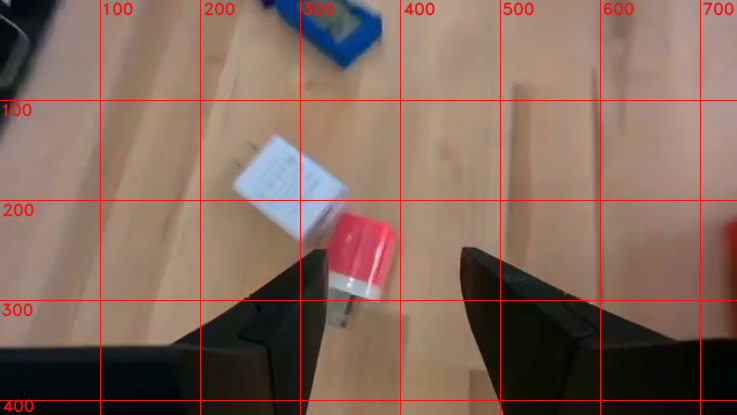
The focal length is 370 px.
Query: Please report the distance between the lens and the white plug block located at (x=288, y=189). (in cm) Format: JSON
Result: {"value_cm": 18.3}
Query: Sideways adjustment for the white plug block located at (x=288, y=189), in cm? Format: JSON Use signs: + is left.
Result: {"left_cm": 4.9}
